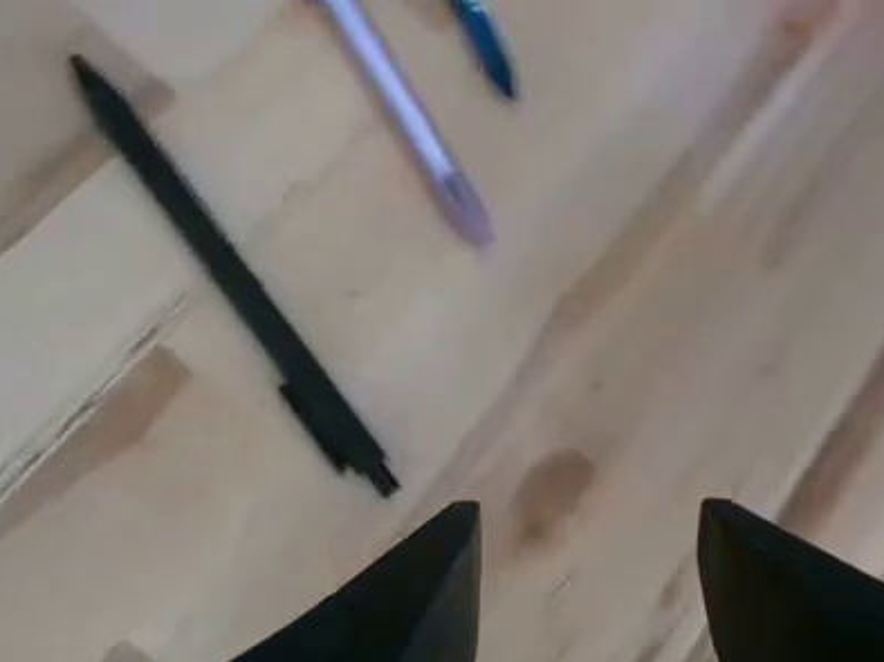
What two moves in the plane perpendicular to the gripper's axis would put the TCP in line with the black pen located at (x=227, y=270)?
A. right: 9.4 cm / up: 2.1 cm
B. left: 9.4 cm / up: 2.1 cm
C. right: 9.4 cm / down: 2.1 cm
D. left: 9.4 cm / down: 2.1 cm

B

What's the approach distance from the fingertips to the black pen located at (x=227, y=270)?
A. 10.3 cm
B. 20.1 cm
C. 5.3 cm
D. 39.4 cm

A

